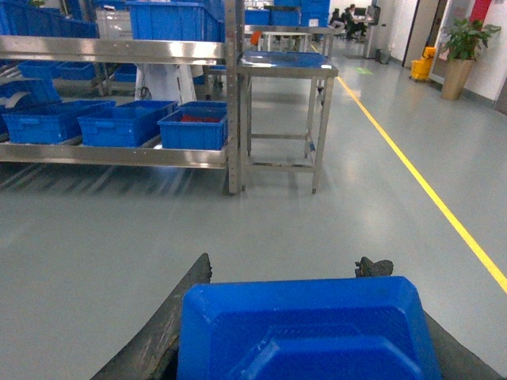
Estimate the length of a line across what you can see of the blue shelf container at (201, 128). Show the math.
Real size ≈ 35.3 cm
Edge pixels: (160, 127), (225, 129)
Size in pixels = √((225 − 160)² + (129 − 127)²) = 65 px
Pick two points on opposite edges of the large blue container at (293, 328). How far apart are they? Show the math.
Real size ≈ 4.8 cm
Edge pixels: (181, 328), (427, 328)
Size in pixels = 427 − 181 = 246 px
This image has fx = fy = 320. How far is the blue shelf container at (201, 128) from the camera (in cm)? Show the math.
Distance from the camera = focal length × real size ÷ size in pixels = 320 × 35.3 ÷ 65 = 173.8 cm
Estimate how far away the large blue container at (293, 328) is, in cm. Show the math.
Distance from the camera = focal length × real size ÷ size in pixels = 320 × 4.8 ÷ 246 = 6.2 cm
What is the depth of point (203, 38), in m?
1.506
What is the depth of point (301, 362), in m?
0.057
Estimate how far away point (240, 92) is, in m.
1.805
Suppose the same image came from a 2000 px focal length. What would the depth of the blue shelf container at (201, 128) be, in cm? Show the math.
Distance from the camera = focal length × real size ÷ size in pixels = 2000 × 35.3 ÷ 65 = 1086.2 cm
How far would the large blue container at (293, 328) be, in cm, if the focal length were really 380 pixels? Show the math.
Distance from the camera = focal length × real size ÷ size in pixels = 380 × 4.8 ÷ 246 = 7.4 cm
